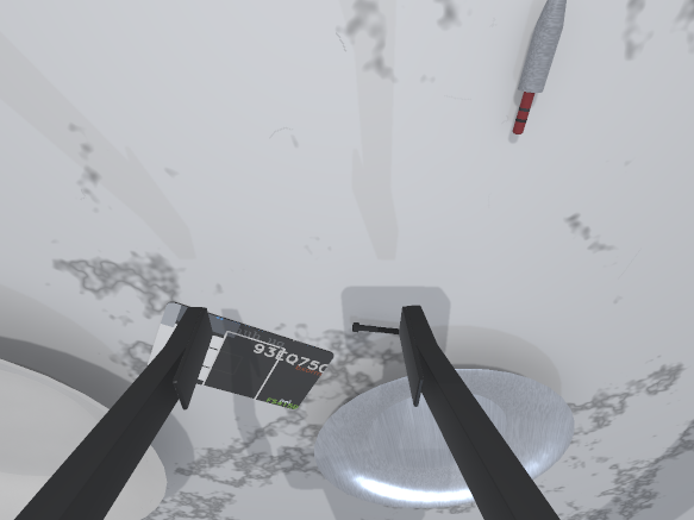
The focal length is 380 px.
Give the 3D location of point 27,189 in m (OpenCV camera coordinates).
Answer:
(-0.121, -0.027, 0.141)

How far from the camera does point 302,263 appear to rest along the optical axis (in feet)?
0.54

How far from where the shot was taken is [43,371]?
0.657ft

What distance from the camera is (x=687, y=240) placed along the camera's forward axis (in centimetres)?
16.5

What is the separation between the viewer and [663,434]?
254 mm

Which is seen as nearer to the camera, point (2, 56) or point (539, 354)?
point (2, 56)

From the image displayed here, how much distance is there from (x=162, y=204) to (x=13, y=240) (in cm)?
6.7

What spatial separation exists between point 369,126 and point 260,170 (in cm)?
4.3

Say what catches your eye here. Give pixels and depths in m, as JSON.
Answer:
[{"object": "plug", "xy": [539, 57], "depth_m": 0.114}, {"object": "card", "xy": [251, 359], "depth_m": 0.199}, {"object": "plate", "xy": [413, 450], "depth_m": 0.249}, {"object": "bolt", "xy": [374, 329], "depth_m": 0.185}]

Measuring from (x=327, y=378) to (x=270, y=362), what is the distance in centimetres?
3.4

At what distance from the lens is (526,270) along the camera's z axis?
17.1 cm

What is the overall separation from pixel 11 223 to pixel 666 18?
24.1cm

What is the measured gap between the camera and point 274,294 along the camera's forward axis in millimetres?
174

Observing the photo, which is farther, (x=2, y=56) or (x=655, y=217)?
(x=655, y=217)

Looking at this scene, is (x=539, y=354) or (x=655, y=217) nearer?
(x=655, y=217)

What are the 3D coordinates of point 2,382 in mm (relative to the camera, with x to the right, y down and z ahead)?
(-181, 65, 198)

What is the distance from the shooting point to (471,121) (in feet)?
0.43

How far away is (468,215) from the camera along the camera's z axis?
6.05 inches
